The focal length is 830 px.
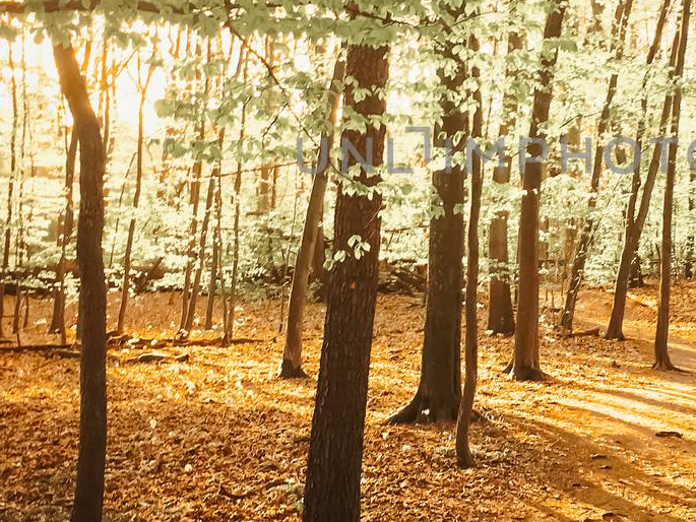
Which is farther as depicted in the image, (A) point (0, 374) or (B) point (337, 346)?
(A) point (0, 374)

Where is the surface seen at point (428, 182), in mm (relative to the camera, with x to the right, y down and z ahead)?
(1111, -1077, 11286)

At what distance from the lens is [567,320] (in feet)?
62.1

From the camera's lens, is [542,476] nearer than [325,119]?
No

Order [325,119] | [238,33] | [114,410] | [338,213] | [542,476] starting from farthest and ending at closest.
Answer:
[114,410] > [542,476] > [338,213] > [325,119] > [238,33]

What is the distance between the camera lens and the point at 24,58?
1862 cm

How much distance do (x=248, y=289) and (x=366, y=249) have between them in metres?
22.0

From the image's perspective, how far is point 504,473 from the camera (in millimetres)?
9386

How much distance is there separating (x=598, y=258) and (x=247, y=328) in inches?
387

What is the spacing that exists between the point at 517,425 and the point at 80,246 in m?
6.09

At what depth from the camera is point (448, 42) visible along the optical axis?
552 centimetres

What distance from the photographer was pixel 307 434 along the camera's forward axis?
10913 mm

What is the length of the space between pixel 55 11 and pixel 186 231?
19093mm

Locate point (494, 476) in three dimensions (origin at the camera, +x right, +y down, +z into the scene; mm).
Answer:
(1638, 2334, 9294)

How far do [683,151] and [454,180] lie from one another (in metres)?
17.0

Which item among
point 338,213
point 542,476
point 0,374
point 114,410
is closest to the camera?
point 338,213

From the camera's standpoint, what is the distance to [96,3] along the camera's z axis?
3737 mm

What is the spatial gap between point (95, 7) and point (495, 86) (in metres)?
7.71

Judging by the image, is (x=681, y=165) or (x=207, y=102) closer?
(x=207, y=102)

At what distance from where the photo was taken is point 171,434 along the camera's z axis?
11.4m

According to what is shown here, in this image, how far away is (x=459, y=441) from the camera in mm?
9501

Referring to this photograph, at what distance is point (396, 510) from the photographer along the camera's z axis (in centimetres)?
842

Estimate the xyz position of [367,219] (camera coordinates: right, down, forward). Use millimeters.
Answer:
(181, -342, 6790)
